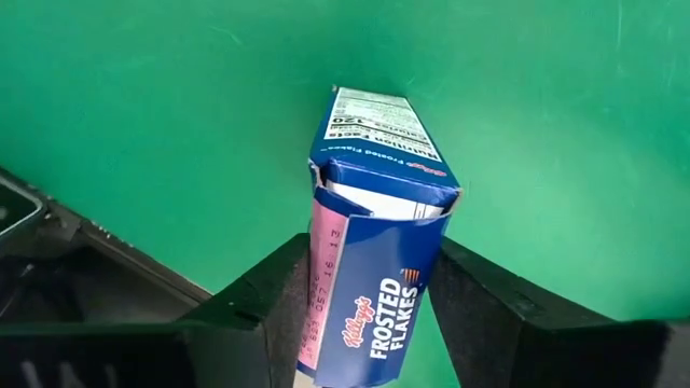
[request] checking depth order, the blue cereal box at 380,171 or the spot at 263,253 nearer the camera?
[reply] the blue cereal box at 380,171
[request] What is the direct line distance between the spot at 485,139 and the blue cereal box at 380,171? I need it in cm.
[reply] about 14.3 centimeters
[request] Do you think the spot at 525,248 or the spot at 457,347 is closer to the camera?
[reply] the spot at 457,347
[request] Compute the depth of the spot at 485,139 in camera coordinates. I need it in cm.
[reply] about 20.8 centimeters
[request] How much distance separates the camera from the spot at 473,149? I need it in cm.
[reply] about 21.1 centimeters
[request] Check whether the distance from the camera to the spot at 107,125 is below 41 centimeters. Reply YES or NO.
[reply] YES
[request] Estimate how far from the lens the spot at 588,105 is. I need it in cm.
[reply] about 19.5 centimeters
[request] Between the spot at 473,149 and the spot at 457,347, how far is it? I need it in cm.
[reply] about 15.1 centimeters
